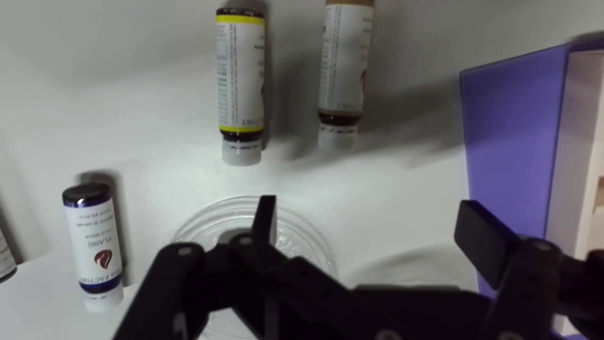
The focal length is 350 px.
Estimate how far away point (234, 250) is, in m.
0.111
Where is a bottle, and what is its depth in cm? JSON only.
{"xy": [239, 22], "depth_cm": 16.4}
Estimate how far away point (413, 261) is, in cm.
23.7
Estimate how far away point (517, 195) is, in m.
0.224
